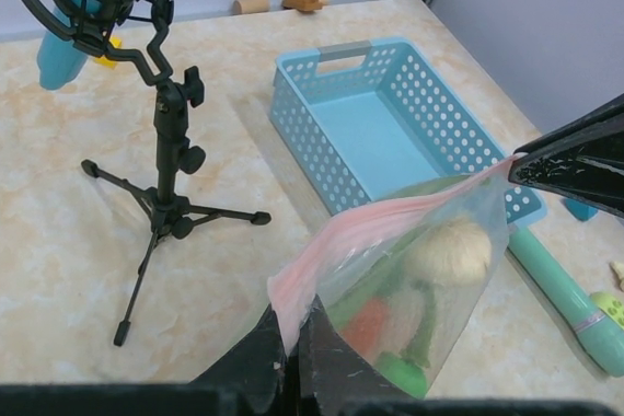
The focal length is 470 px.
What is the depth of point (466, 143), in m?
0.593
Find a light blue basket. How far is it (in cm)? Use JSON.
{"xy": [379, 130], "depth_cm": 64.1}
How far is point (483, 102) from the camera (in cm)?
74.8
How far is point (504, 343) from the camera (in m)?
0.526
